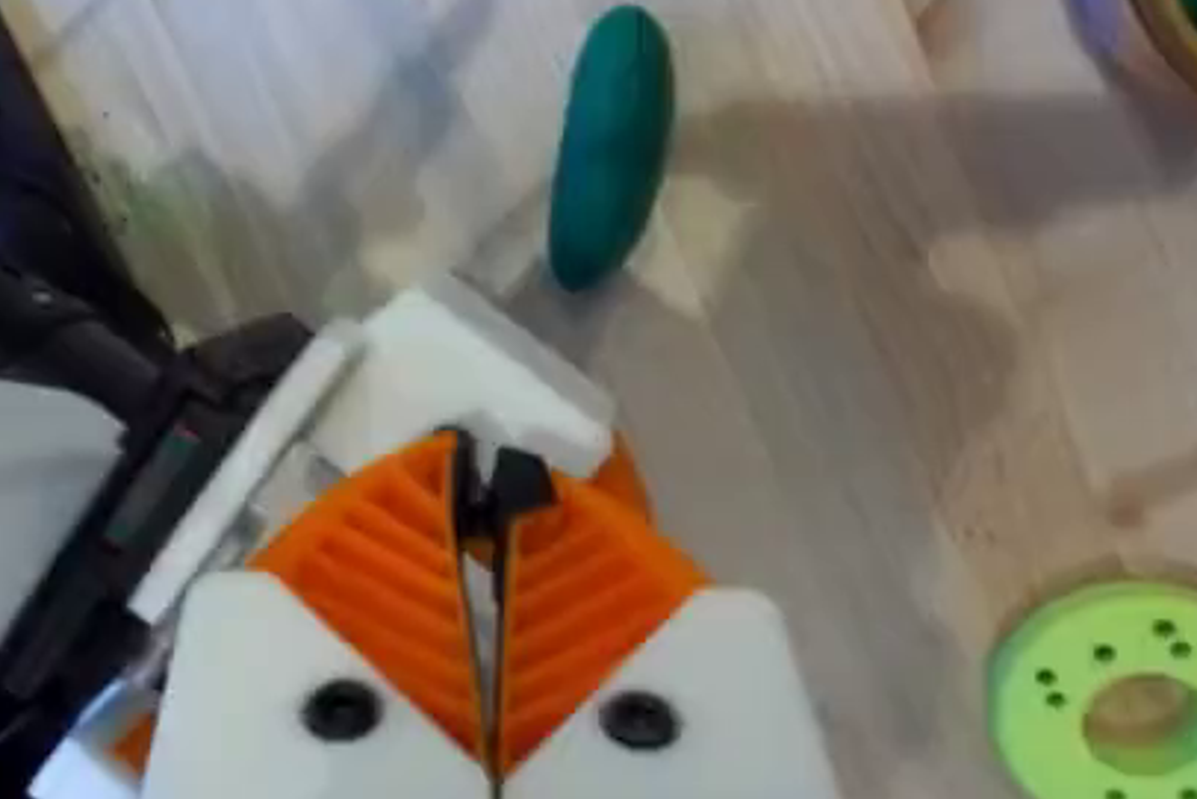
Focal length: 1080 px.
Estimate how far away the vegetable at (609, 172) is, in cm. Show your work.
Physical size ≈ 8.9 cm
Endpoints: (590, 288), (637, 6)
Apparent size = sqrt((637 - 590)^2 + (288 - 6)^2) = 286 px
Depth = focal length * physical size / apparent size = 1080 * 8.9 / 286 = 33.6 cm
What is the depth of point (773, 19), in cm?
34.2
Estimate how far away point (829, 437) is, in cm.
36.9
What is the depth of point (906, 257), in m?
0.35
